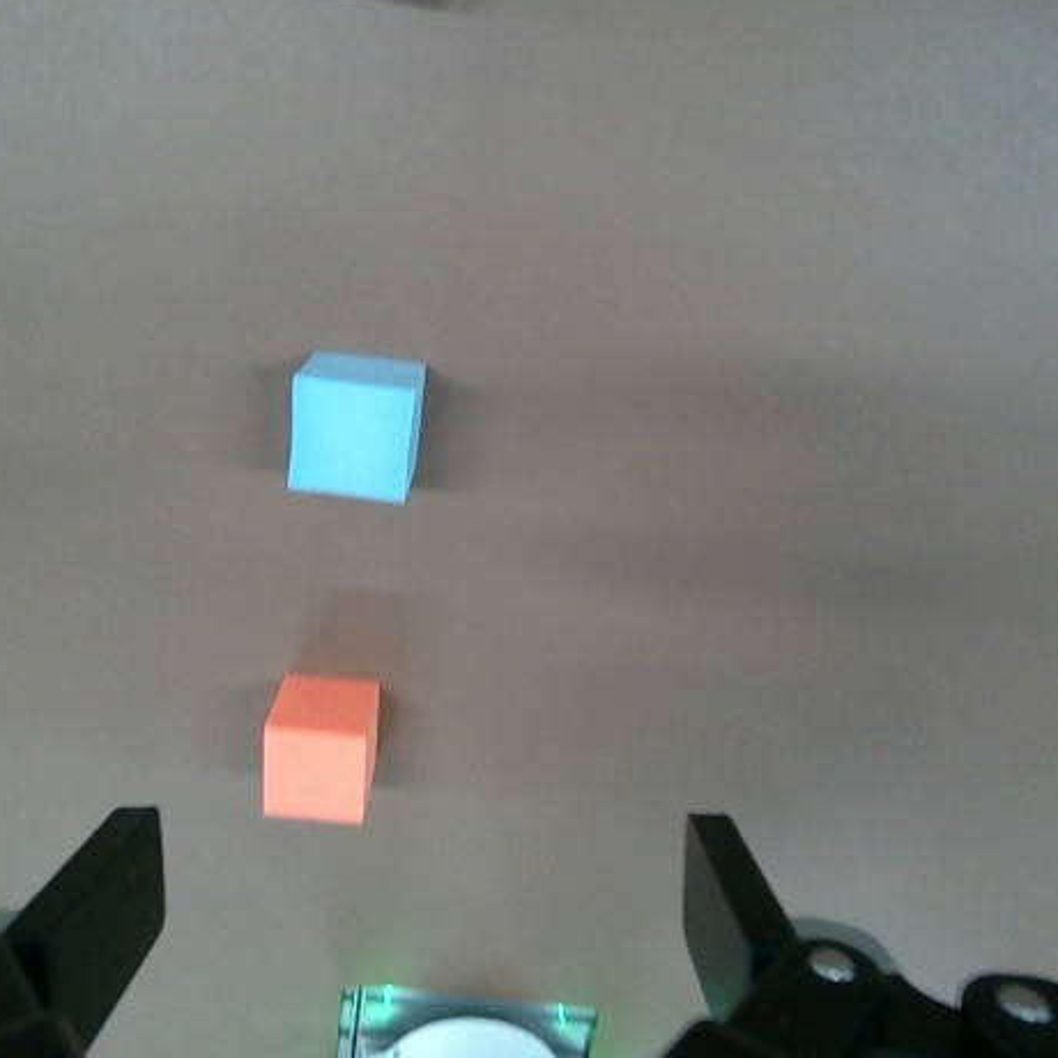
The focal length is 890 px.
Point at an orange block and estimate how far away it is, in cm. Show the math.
Position in the image: (325, 718)
Opposite edges: (313, 820), (326, 676)
Size in pixels = sqrt((326 - 313)^2 + (820 - 676)^2) = 145 px
True size: about 8.7 cm
Depth = focal length * true size / size in pixels = 890 * 8.7 / 145 = 53.4 cm
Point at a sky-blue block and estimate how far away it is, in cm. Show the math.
Position in the image: (355, 403)
Opposite edges: (293, 419), (418, 434)
Size in pixels = sqrt((418 - 293)^2 + (434 - 419)^2) = 126 px
True size: about 6.3 cm
Depth = focal length * true size / size in pixels = 890 * 6.3 / 126 = 44.5 cm
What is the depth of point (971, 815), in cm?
60.7
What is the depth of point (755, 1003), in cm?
10.1
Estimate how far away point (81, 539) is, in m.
0.534
